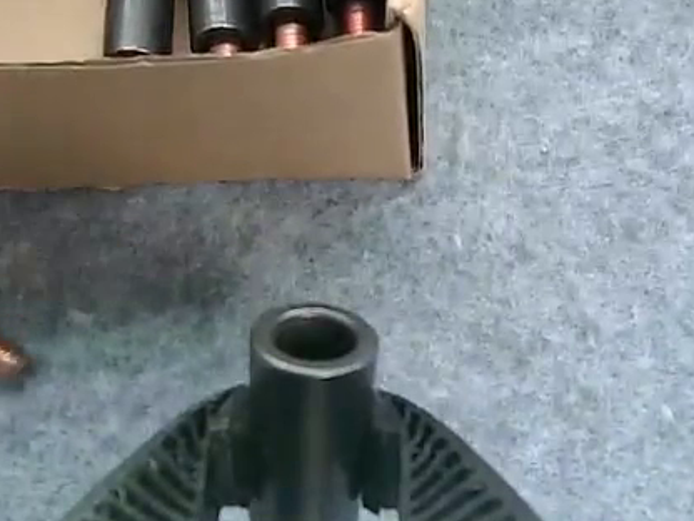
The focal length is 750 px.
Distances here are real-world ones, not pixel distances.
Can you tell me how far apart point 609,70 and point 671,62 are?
18mm

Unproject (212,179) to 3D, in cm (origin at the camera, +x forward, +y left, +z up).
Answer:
(20.9, 3.7, 2.2)

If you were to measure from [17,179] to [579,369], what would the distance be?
0.505ft

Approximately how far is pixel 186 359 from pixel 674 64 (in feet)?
0.521

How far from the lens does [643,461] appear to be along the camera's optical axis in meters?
0.173

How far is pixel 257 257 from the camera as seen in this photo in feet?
0.676

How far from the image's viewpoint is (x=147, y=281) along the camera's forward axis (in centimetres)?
20.8

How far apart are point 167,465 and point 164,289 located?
0.106 metres

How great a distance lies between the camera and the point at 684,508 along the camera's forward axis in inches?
6.62

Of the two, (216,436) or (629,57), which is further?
(629,57)

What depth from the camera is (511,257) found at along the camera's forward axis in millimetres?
196

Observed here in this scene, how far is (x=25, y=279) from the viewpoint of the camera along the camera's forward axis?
213mm

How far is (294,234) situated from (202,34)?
59mm

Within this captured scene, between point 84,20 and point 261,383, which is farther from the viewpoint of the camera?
point 84,20

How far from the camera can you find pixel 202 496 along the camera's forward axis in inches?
3.95

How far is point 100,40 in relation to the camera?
21.5 centimetres

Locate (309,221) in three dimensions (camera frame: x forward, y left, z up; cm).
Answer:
(20.8, 1.0, 1.1)

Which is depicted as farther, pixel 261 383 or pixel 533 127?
pixel 533 127

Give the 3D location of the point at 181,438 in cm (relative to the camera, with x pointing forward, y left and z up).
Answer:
(11.1, 2.4, -2.6)

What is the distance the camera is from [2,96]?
0.159m

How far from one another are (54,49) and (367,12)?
8.9 cm
